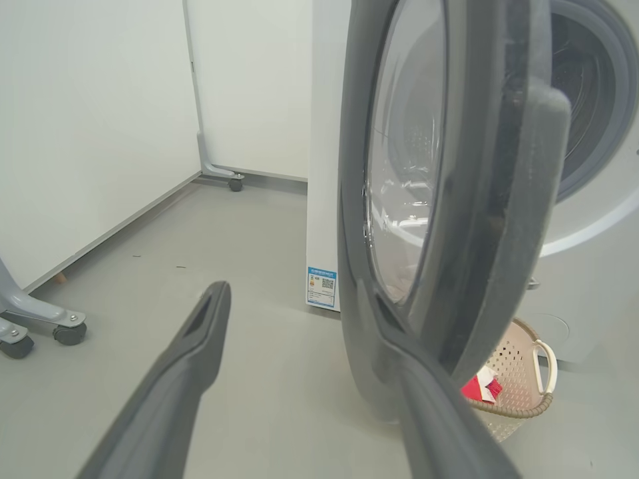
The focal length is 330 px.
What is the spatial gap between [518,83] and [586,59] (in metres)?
0.456

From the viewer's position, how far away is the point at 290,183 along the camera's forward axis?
1294mm

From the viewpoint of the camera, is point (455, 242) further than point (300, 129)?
No

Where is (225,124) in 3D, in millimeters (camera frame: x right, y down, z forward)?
(-340, -423, 1189)

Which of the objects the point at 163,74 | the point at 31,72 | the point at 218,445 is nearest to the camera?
the point at 218,445

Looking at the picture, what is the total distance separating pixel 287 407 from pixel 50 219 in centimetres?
71.1

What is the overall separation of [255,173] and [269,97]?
278 millimetres

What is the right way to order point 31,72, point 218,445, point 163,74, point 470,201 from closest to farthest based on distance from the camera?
point 470,201
point 218,445
point 31,72
point 163,74

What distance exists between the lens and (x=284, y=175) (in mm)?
1234

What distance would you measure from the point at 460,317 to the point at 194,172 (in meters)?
1.268

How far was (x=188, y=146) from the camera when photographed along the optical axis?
46.56 inches

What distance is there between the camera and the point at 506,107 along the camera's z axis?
11.3 cm

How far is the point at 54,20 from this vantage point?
0.654 meters

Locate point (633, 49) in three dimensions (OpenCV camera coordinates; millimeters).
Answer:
(382, -232, 415)

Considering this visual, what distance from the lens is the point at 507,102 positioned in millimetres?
112

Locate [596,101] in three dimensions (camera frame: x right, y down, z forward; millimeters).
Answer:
(372, -185, 463)

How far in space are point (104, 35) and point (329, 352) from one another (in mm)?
930

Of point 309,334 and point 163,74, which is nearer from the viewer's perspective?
point 309,334

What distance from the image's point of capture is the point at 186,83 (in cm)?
109.9

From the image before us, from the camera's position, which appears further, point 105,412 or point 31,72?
point 31,72

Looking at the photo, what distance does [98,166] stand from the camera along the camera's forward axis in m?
0.840

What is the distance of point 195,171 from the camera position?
4.107ft

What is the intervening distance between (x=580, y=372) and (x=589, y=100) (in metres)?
0.562
